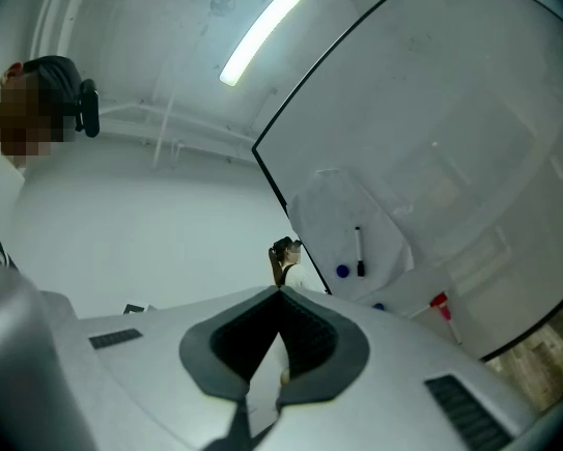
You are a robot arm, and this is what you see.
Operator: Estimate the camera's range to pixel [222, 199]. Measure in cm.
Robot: 212.3 centimetres.
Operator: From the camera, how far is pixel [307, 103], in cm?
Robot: 40.3 centimetres.
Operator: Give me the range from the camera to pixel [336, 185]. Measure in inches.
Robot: 13.8 inches.
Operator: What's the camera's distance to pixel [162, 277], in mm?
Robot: 1218 millimetres.
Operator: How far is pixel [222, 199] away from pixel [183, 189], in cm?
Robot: 55.7 centimetres.
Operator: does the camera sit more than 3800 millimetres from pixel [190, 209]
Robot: No.
